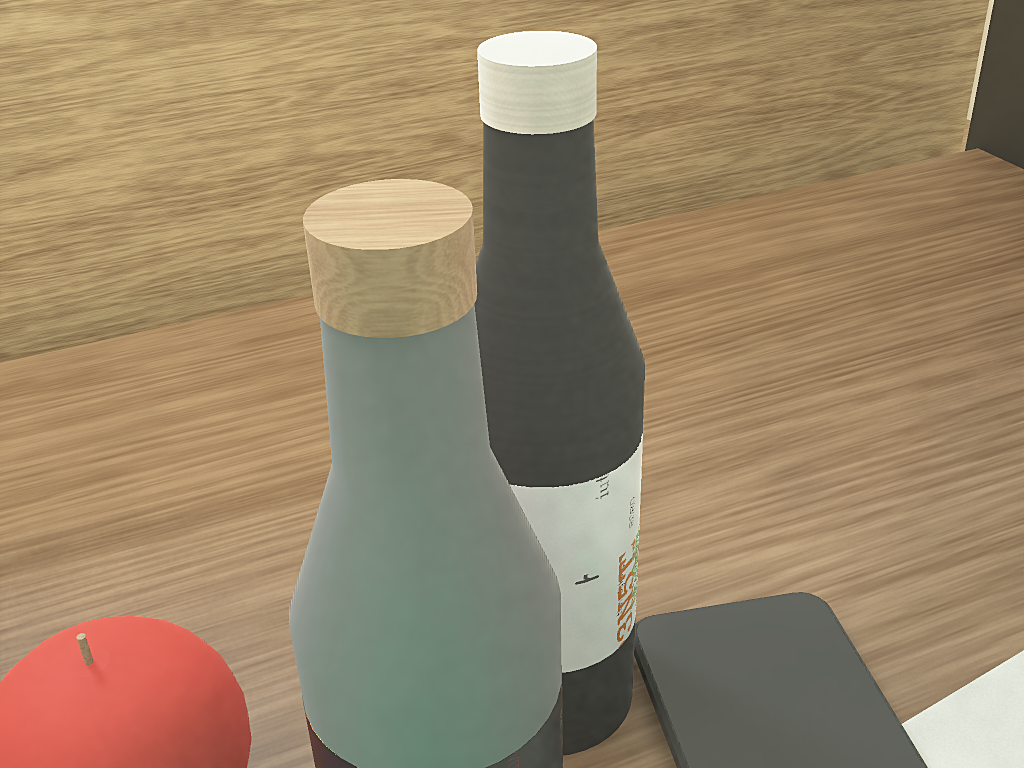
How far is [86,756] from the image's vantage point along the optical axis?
0.31 m

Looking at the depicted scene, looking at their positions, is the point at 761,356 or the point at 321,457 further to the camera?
the point at 761,356

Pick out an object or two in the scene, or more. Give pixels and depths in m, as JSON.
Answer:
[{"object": "bottle", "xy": [416, 510], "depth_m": 0.219}]

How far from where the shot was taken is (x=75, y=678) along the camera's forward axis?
1.065 feet

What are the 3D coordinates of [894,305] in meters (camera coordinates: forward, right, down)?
(0.639, 0.214, -0.044)

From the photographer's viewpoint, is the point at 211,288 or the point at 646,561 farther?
the point at 211,288

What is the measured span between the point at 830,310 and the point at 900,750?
0.31 metres

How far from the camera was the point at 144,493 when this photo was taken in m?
0.52

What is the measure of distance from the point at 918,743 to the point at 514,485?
175mm

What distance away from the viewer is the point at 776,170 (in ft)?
2.66

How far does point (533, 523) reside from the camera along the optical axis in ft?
1.09

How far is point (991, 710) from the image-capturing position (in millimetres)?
396

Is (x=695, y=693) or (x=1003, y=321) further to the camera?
(x=1003, y=321)

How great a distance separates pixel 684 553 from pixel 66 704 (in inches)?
9.77

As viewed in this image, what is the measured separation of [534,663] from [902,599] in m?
0.26

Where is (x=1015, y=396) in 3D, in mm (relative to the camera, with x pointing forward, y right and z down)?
(560, 246, 6)

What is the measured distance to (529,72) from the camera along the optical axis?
0.28 meters

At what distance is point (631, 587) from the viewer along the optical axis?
368 millimetres
